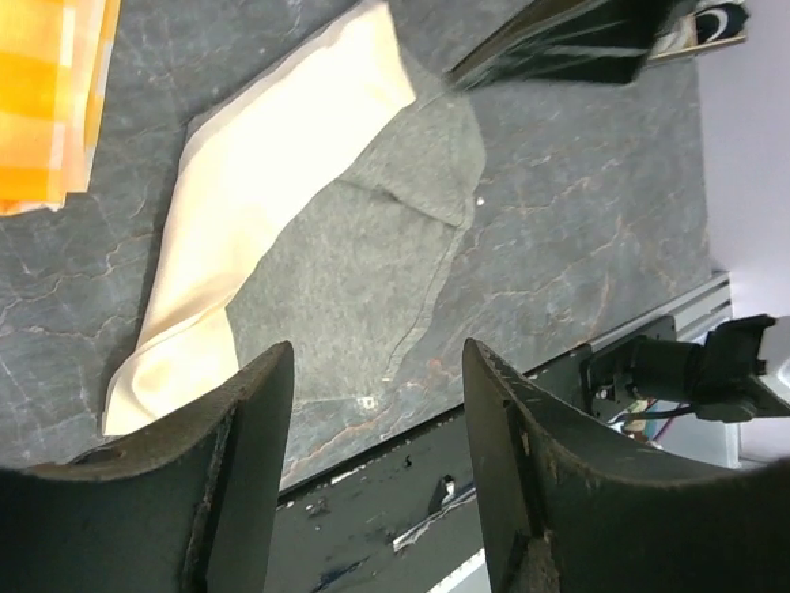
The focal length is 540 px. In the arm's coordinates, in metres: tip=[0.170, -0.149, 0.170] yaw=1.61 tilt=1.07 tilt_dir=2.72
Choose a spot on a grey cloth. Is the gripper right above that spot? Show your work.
Grey cloth: at (346, 286)
Where the gripper would land: (191, 330)
Gap right in the picture ≈ 0.102 m
Gap up in the picture ≈ 0.023 m
Picture right, in the arm's axes = (cos(yaw), sin(yaw)) = (cos(1.61), sin(1.61)) = (-0.039, 0.999)
Picture up, in the arm's axes = (-sin(yaw), cos(yaw)) = (-0.999, -0.039)
Move = gap right × picture right + gap up × picture up = 0.102 × (-0.039, 0.999) + 0.023 × (-0.999, -0.039) = (-0.027, 0.101) m
New position = tip + move = (0.170, -0.149) + (-0.027, 0.101) = (0.143, -0.048) m
Length of the move = √((-0.027)² + 0.101²) = 0.105 m
Lined up (within 0.02 m)? 0.105 ≥ 0.02, so no
